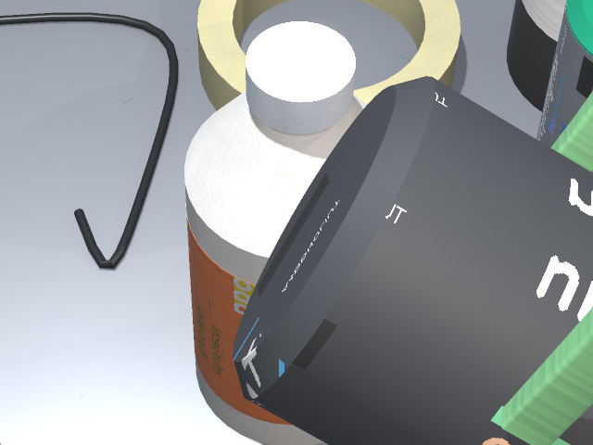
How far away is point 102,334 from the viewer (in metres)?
0.554

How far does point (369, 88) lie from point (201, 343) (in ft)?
0.449

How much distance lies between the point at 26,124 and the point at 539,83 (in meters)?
0.201

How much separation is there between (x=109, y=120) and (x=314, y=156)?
19.8 cm

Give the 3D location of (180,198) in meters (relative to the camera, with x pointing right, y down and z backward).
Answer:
(-0.044, -0.009, -0.592)

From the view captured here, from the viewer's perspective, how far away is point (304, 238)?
0.346 m

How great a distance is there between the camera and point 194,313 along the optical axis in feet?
1.667

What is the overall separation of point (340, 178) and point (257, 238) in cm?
10.2

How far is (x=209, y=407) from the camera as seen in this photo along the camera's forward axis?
1.762 feet

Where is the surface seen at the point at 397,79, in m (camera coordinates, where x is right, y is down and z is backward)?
(0.039, -0.055, -0.599)

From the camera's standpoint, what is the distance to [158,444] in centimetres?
52.8

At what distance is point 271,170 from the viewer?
436mm

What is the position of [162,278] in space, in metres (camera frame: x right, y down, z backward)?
(-0.049, 0.020, -0.569)

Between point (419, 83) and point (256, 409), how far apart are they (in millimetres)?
200

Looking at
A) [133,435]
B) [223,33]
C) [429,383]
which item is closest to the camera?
[429,383]

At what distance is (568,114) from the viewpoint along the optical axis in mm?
488

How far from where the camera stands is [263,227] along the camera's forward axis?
44.2cm

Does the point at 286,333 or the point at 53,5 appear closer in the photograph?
the point at 286,333

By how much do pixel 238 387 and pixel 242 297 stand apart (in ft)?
0.174

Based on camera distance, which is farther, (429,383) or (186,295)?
(186,295)

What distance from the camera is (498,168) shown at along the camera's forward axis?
32.2cm

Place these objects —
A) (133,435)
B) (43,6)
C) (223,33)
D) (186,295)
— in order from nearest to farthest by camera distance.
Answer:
(133,435) < (186,295) < (223,33) < (43,6)

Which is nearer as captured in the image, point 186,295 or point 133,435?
point 133,435
